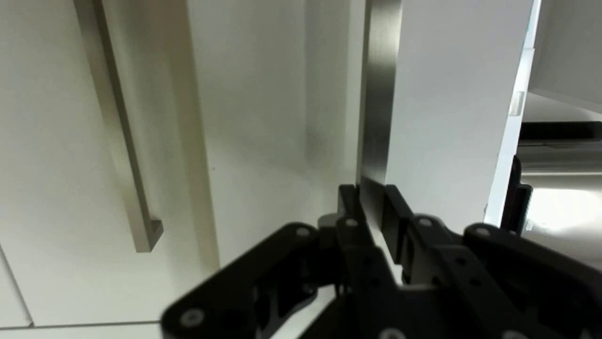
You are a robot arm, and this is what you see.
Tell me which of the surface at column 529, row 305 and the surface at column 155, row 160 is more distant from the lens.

The surface at column 155, row 160

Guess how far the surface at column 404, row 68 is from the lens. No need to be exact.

243 millimeters

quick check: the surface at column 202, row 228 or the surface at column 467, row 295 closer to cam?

The surface at column 467, row 295

